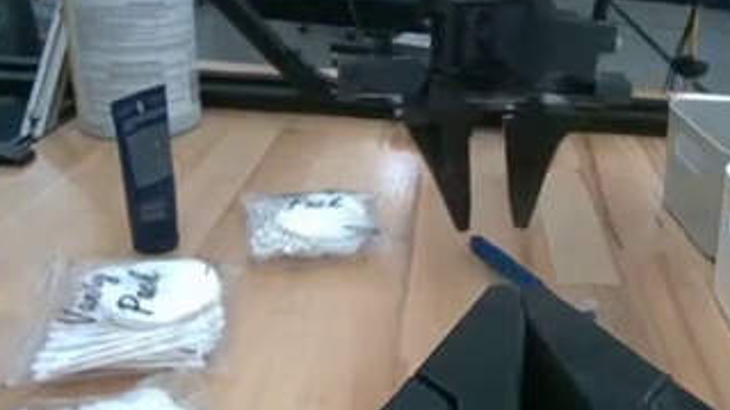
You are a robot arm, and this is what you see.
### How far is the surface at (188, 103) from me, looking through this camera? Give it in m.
0.685 meters.

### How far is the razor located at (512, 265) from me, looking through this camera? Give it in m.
0.457 meters.

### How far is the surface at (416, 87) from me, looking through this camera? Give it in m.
0.388 meters.

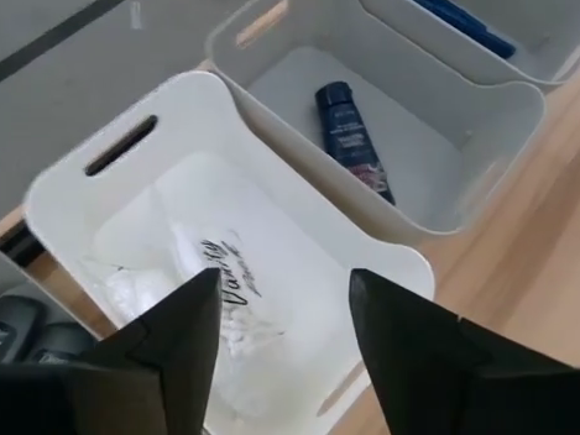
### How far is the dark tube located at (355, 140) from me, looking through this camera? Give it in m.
0.312 meters.

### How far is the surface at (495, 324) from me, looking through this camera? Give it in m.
0.298 meters.

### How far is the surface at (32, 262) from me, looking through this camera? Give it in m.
0.260 meters.

